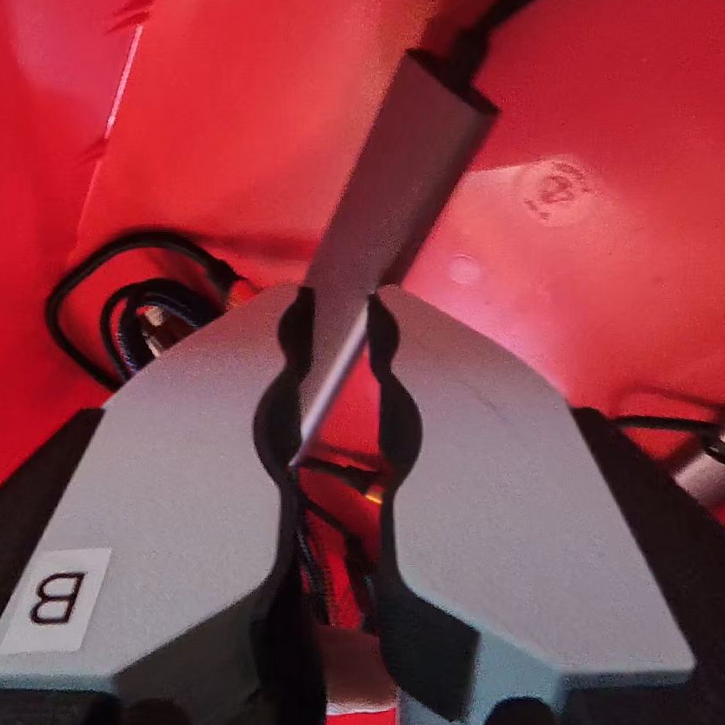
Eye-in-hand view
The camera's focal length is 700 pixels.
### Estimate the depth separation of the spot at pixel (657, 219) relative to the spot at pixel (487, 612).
6.4 cm.

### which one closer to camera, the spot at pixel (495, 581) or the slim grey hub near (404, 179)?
The spot at pixel (495, 581).

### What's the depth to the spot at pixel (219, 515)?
8.4 cm.

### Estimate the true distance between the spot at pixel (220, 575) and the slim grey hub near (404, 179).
8.3 cm.

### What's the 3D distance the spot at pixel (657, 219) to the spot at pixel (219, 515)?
10.3 cm.

